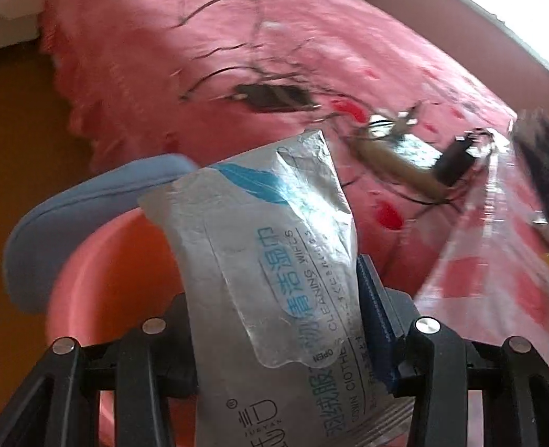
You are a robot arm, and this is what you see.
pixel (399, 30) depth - 133.4 centimetres.
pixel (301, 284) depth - 9.3 centimetres.
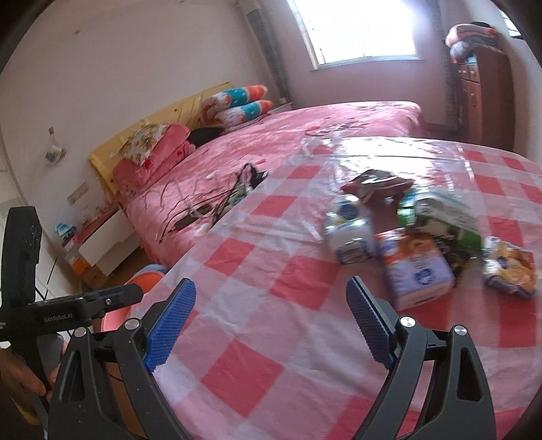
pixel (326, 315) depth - 16.1 centimetres.
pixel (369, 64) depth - 172.4 centimetres.
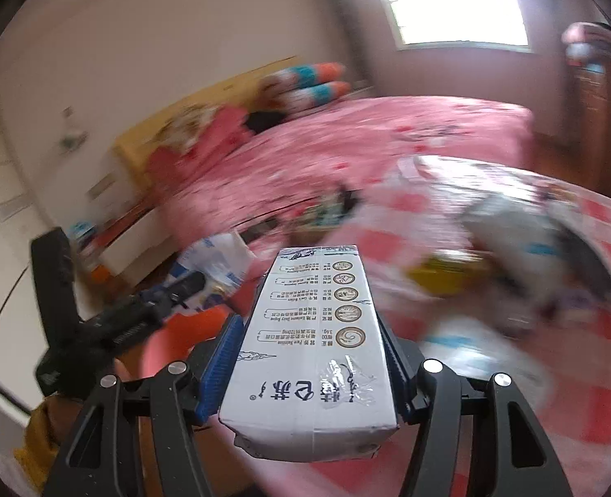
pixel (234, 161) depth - 141.7 centimetres.
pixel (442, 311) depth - 22.0 centimetres.
